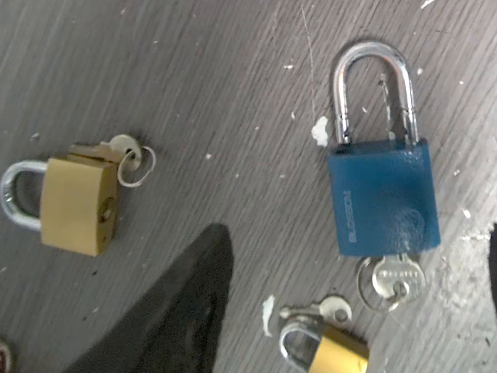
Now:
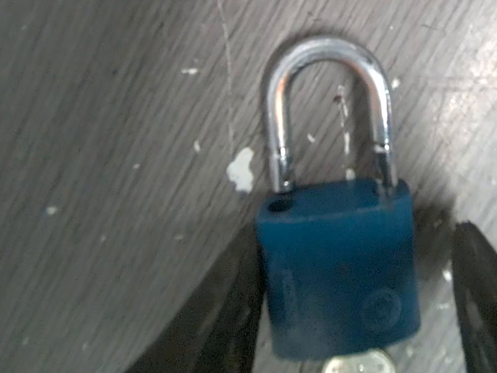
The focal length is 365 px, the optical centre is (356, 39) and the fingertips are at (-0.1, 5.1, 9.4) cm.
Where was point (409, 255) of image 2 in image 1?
[429, 185]
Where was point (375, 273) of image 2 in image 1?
[404, 196]
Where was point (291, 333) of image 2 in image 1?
[350, 236]
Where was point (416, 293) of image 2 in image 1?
[436, 215]
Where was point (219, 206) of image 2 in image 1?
[306, 155]
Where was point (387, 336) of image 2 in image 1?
[415, 244]
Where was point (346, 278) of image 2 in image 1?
[384, 198]
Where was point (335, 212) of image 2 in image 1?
[376, 153]
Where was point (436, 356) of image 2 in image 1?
[462, 276]
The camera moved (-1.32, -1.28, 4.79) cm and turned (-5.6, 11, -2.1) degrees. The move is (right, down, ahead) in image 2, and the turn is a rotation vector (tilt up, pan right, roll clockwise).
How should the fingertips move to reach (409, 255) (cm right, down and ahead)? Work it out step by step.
Same point in image 1: (429, 185)
Lens distortion: small
With the camera's turn undone = (429, 185) rotated by (5.6, -11, 2.1) degrees = (352, 144)
Shift in y = 144 - 255 = -111 px
Pixels from centre = 144 - 39 = 105 px
Depth = (focal length * move down - pixels from centre * move ahead) / shift = (365 * (-1.28) - 105 * 4.79) / (-111) = (-467.2 - 502.95) / (-111) = -970.15 / (-111) = 8.7 cm
Right of the camera ≈ 1.3 cm
Down from the camera ≈ 4.8 cm
From the fingertips = (right, down, depth) - fingertips = (1.3, 4.8, 8.7) - (-0.1, 5.1, 9.4) = (1.4, -0.3, -0.7) cm
Between the fingers? yes
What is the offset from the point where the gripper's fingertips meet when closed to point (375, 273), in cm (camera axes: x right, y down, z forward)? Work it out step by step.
Same point in image 1: (404, 196)
Lens distortion: small
With the camera's turn undone = (404, 196) rotated by (5.6, -11, 2.1) degrees = (328, 155)
Shift in y = 155 - 273 = -118 px
Pixels from centre = 155 - 39 = 116 px
Depth = (focal length * move down - pixels from centre * move ahead) / shift = (365 * (-1.28) - 116 * 4.79) / (-118) = (-467.2 - 555.64) / (-118) = -1022.84 / (-118) = 8.7 cm
Right of the camera ≈ 0.5 cm
Down from the camera ≈ 5.2 cm
From the fingertips = (right, down, depth) - fingertips = (0.5, 5.2, 8.7) - (-0.1, 5.1, 9.4) = (0.6, 0.1, -0.7) cm
Between the fingers? yes
